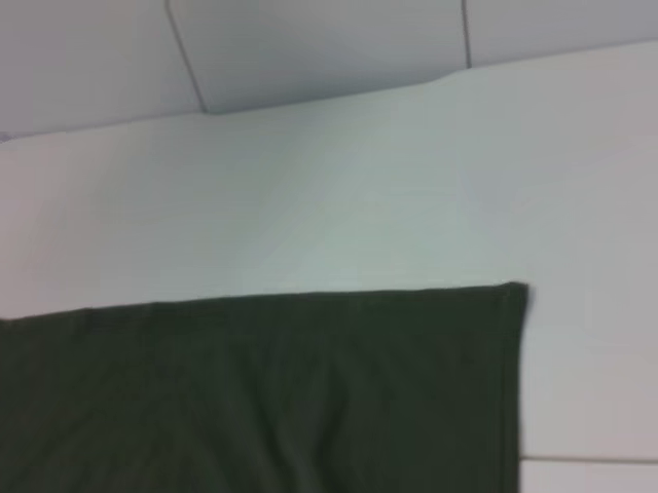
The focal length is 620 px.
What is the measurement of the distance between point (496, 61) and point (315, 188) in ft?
1.115

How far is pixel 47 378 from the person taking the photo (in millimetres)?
524

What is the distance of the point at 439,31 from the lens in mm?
833

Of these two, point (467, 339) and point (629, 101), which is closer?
point (467, 339)

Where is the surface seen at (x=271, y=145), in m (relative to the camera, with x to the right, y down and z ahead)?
(-0.083, -0.137, 0.814)

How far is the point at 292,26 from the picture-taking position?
2.831 feet

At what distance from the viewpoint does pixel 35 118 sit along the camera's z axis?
1.036 metres

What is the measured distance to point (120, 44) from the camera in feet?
3.033

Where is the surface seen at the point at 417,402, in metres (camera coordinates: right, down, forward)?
(0.054, 0.101, 0.412)

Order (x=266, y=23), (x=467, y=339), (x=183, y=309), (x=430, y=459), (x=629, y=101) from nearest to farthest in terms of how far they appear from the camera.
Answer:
(x=430, y=459)
(x=467, y=339)
(x=183, y=309)
(x=629, y=101)
(x=266, y=23)

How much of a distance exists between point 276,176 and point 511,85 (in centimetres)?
31.6

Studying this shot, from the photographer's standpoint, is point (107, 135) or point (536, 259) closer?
point (536, 259)

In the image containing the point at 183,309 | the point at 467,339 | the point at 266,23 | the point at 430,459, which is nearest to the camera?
the point at 430,459

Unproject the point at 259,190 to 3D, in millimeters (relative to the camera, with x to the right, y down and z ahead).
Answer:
(-88, -68, 717)

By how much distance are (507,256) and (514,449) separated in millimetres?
187

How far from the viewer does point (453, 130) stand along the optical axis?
72.2cm

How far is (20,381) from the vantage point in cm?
52.9

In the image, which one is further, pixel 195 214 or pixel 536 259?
pixel 195 214

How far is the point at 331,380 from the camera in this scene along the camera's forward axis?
0.445 metres

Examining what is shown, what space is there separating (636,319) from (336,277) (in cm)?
23.6

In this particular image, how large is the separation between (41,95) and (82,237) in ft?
1.338

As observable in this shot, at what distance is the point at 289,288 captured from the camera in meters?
0.549

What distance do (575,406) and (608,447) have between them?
0.108ft
